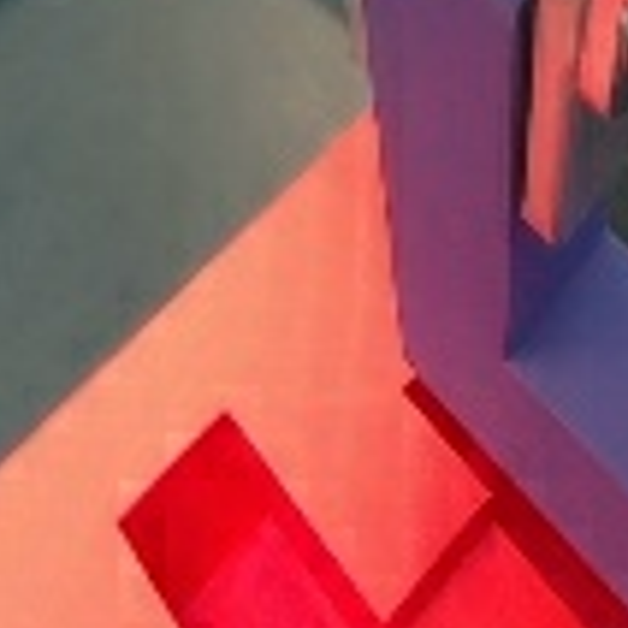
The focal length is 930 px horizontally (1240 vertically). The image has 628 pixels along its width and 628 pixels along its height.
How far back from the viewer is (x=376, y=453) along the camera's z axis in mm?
226

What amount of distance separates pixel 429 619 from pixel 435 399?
41 mm

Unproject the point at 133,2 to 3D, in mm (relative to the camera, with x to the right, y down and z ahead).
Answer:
(-77, -101, 408)

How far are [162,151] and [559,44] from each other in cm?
26.8

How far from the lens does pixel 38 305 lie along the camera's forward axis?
0.341 meters

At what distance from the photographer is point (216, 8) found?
395 mm

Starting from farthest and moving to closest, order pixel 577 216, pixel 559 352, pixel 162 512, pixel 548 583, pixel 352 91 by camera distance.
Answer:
pixel 352 91
pixel 162 512
pixel 548 583
pixel 559 352
pixel 577 216

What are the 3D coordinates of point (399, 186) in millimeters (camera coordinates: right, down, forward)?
(16, -17, 165)

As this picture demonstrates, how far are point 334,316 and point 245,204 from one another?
10.5cm

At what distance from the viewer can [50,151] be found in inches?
14.80

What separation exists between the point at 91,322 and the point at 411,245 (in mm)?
185

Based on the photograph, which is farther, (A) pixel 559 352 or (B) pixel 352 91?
(B) pixel 352 91

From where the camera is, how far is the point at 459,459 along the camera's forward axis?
22.2 cm

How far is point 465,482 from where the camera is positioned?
218 millimetres

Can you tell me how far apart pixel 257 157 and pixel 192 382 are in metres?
0.120

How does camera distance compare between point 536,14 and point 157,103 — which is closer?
point 536,14

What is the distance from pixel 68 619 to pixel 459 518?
0.093m

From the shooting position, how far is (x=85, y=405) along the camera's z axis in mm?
251

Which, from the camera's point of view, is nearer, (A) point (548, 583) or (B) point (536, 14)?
(B) point (536, 14)

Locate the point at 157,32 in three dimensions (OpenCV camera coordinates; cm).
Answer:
(-6.5, -8.9, 39.6)

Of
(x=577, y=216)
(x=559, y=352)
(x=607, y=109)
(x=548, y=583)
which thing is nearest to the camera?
(x=607, y=109)

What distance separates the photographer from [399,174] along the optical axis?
0.533 ft

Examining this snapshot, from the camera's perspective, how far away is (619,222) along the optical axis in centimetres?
30.5
